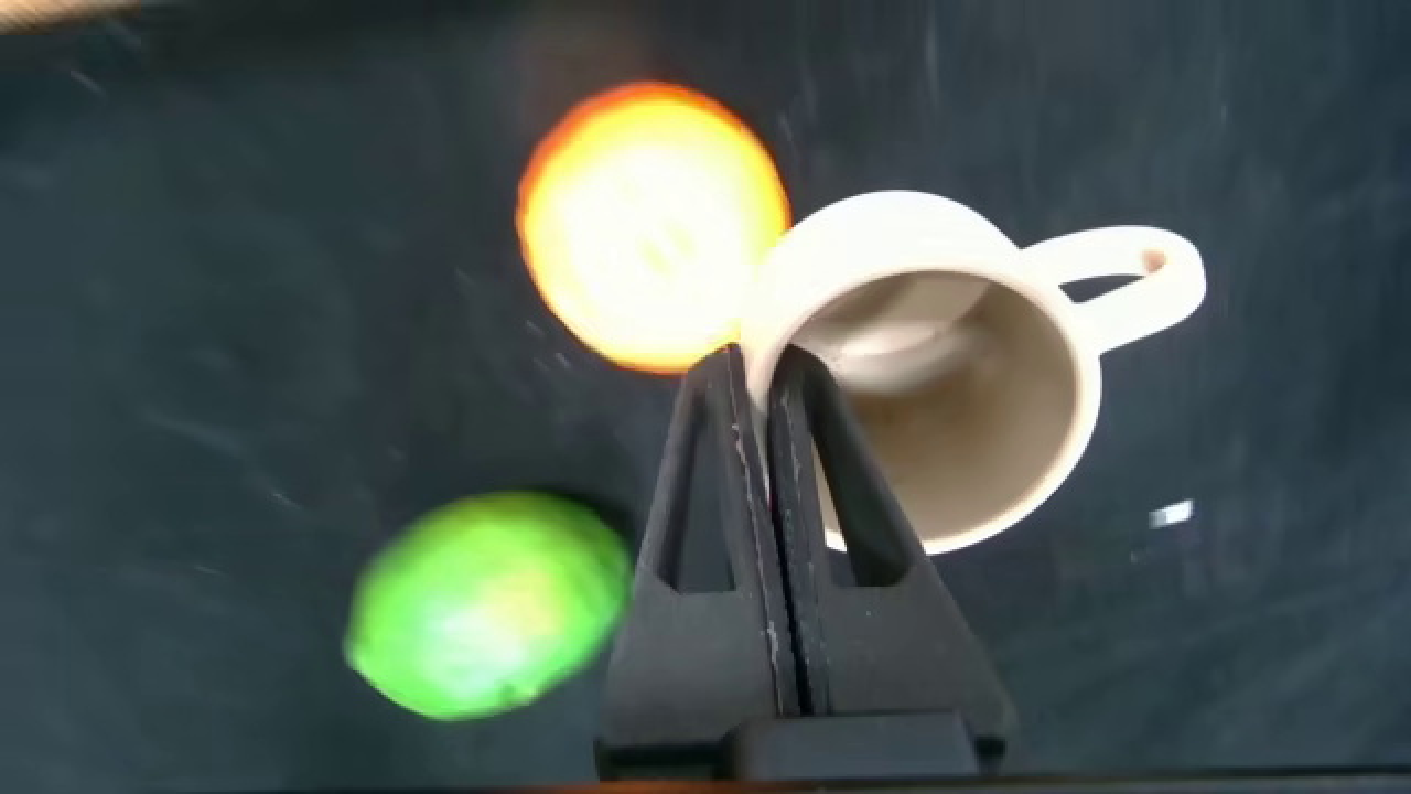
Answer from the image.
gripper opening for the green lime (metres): 0.078
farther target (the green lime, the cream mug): green lime
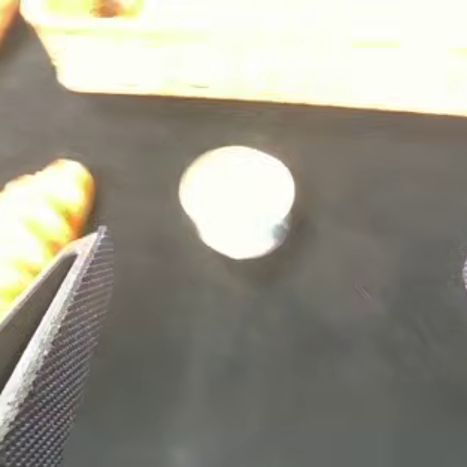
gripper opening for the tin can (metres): 0.070
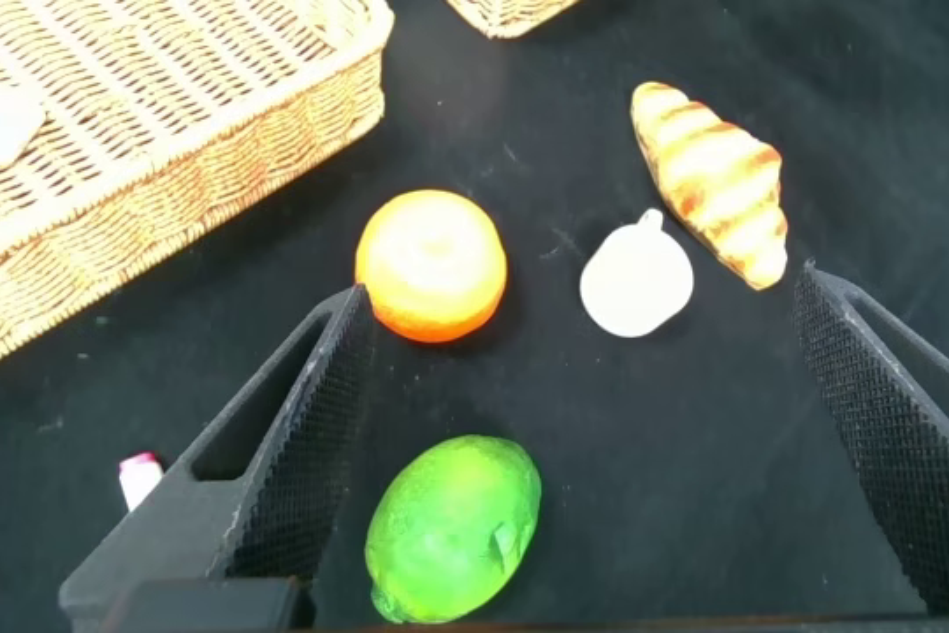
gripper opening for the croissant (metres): 0.067
